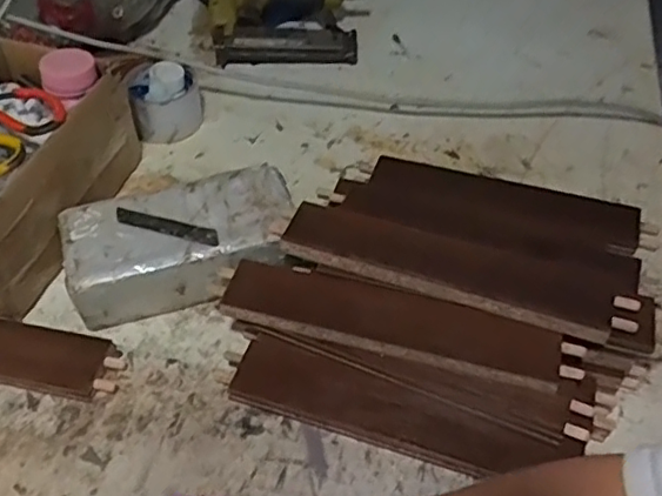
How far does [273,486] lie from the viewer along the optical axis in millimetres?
478

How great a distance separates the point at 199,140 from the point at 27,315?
281mm

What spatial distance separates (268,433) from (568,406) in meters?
0.22

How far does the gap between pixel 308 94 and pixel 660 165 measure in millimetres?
396

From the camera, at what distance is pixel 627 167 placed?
0.71 meters

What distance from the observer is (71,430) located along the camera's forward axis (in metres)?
0.50

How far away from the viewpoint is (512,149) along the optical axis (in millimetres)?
753

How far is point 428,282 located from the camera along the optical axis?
52.8cm

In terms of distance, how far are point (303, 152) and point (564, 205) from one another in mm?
279

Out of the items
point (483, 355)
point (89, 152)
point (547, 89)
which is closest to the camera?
point (483, 355)

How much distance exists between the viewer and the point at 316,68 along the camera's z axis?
2.874ft

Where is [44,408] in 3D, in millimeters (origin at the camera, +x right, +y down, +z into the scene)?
(-223, 125, 514)

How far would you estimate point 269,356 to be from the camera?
1.739 ft

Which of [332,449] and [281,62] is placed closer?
[332,449]

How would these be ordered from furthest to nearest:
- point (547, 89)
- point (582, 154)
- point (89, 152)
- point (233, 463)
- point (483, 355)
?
point (547, 89) > point (582, 154) > point (89, 152) > point (483, 355) > point (233, 463)

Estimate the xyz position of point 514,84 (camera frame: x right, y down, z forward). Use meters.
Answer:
(0.234, -0.210, 0.885)

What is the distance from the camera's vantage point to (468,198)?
67.1cm

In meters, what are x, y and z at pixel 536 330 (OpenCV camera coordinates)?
(0.153, 0.062, 0.518)

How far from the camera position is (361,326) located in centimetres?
54.9

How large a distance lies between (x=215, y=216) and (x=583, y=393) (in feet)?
1.07

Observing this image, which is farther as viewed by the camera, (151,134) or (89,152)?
(151,134)

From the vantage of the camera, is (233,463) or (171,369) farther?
(171,369)

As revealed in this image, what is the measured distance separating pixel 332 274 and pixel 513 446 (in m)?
0.19
